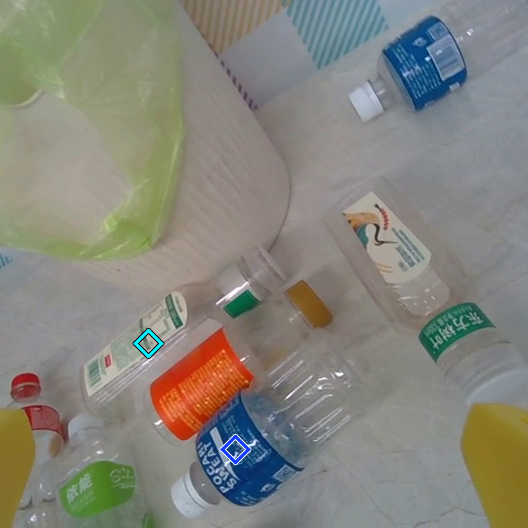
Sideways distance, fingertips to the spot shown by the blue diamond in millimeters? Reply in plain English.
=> Should be 4 millimetres to the left.
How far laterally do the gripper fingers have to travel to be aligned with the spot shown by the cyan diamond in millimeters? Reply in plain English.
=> Estimate: 79 millimetres to the left.
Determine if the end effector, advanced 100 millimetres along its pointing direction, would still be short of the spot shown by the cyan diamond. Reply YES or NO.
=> YES
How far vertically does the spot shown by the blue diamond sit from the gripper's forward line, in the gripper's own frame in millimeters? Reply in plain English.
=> Offset is 154 millimetres down.
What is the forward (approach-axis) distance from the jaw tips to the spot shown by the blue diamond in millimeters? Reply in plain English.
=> 127 millimetres.
